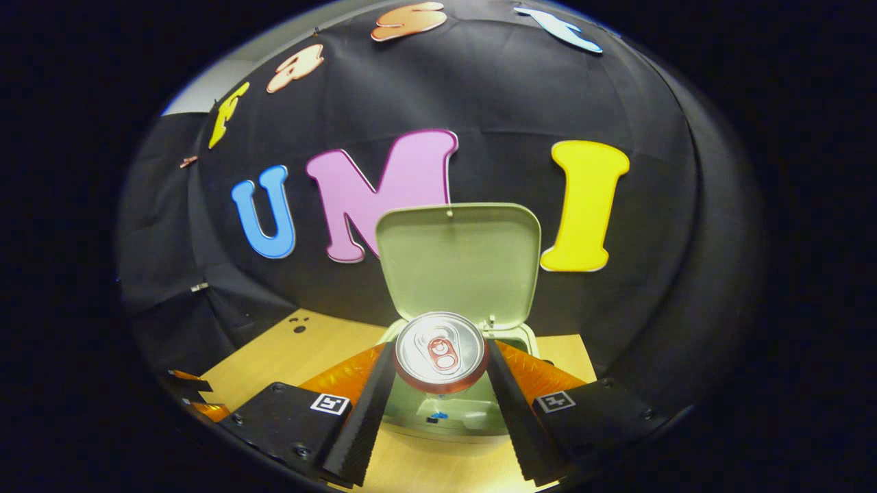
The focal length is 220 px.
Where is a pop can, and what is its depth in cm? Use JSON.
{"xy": [440, 341], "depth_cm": 11.2}
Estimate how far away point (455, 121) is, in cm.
31.8
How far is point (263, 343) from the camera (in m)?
0.57
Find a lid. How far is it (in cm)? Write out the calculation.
Location: (458, 248)
Edge pixels: (381, 266), (538, 266)
Span in the image = 538 - 381 = 157 px
Physical span ≈ 19.7 cm
Depth = focal length * physical span / span in the image = 220 * 19.7 / 157 = 27.6 cm
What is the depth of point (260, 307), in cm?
73.5
